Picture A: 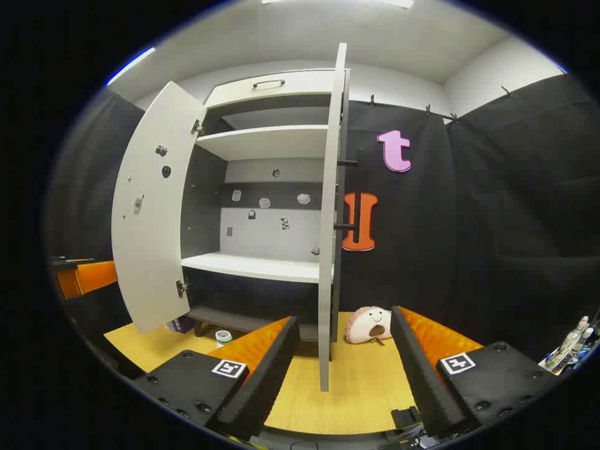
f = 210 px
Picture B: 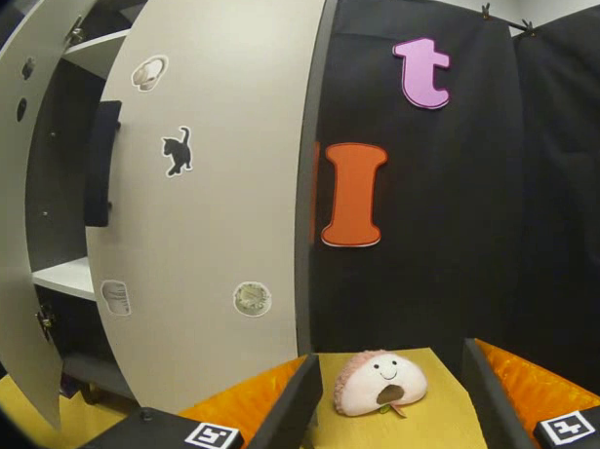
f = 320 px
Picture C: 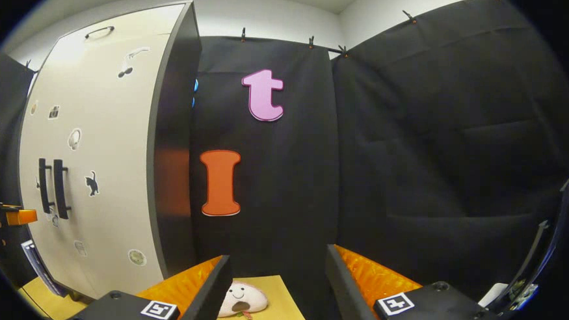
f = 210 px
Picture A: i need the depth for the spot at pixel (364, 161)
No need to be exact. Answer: 94 centimeters.
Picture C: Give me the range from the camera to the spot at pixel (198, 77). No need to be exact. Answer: 87 centimeters.
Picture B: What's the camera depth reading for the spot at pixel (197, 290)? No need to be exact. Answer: 36 centimeters.
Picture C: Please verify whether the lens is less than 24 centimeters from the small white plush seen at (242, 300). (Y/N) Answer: N.
